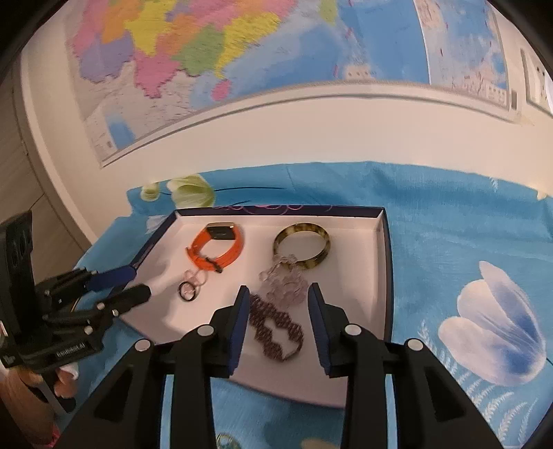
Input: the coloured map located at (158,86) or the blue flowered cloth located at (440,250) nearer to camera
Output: blue flowered cloth
